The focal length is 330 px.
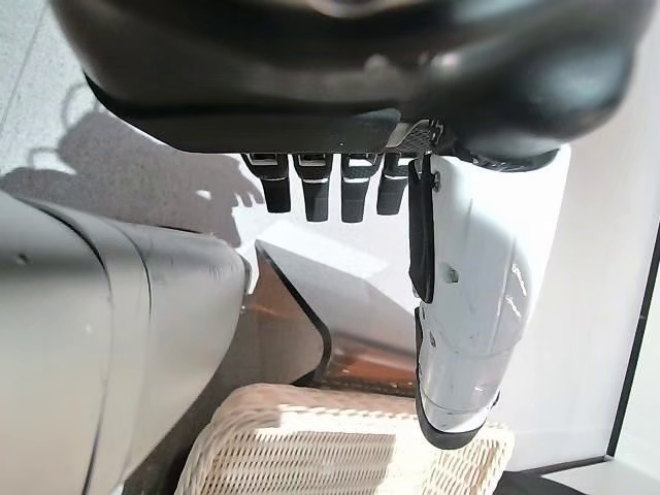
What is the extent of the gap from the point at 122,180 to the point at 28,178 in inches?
4.21

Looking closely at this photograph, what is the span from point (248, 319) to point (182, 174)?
0.27m

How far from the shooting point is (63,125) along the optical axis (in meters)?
0.45

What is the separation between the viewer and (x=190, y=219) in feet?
1.78

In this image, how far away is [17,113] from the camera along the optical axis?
42.8 cm

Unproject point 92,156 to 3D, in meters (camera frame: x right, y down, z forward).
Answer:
(-0.351, -0.123, 0.472)

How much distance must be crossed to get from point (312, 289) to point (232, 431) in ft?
0.77

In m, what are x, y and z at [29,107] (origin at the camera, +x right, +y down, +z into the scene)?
(-0.407, -0.177, 0.433)

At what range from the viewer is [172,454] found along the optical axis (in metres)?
0.53

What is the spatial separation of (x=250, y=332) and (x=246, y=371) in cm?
7.0

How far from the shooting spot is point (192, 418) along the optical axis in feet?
1.78

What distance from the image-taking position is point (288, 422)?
0.731 ft

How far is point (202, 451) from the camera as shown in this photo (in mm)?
208

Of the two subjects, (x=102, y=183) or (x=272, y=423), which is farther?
(x=102, y=183)

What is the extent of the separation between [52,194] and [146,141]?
14.3 cm

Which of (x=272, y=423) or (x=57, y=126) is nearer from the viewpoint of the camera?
(x=272, y=423)

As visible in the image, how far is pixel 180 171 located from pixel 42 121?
0.18 m

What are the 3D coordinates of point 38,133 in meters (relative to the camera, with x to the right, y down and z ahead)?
(-0.401, -0.146, 0.441)

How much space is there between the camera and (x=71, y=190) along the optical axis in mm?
465

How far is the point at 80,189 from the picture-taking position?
470mm

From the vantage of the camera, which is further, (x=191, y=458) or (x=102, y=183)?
(x=102, y=183)
